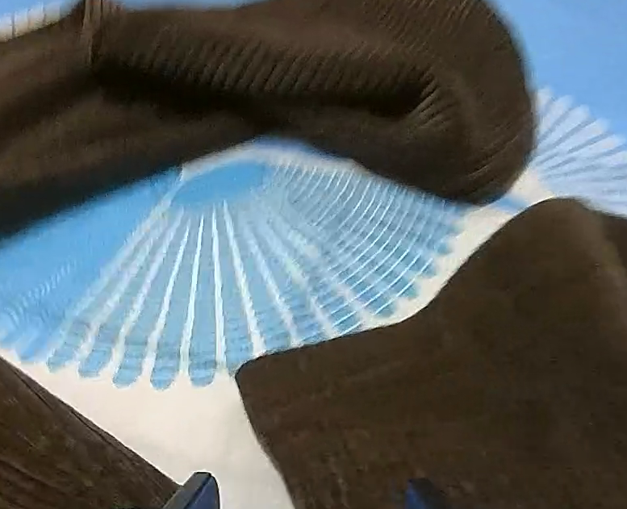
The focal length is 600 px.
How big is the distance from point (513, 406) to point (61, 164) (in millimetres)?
242

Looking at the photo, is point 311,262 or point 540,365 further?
point 311,262

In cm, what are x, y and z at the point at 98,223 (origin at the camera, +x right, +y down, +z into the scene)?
(-10.5, -1.7, 28.1)

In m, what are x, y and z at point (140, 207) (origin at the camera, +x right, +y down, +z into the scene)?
(-0.085, -0.025, 0.290)

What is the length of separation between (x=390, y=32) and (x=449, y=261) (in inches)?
6.66

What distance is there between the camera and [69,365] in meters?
0.227

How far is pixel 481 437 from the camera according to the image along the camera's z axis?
0.554 feet

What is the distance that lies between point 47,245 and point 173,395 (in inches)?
4.20

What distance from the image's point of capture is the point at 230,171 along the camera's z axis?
0.312m

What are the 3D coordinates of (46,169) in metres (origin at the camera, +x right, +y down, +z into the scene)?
(-0.135, -0.047, 0.284)

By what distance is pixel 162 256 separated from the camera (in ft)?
0.882

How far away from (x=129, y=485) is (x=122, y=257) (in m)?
0.125

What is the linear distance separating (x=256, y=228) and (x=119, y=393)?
0.104m

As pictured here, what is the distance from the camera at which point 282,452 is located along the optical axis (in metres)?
0.174

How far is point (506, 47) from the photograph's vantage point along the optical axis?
353mm

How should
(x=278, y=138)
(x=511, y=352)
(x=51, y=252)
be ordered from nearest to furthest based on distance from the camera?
(x=511, y=352) → (x=51, y=252) → (x=278, y=138)

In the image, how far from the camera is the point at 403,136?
0.306m

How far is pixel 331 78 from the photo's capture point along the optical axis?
31.7 cm

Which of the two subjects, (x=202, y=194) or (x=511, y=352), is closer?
(x=511, y=352)

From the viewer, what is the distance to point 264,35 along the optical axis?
323mm

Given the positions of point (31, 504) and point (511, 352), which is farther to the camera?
point (511, 352)

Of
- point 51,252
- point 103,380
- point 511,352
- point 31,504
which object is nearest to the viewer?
point 31,504

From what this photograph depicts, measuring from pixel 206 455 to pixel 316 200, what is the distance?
14.5 centimetres
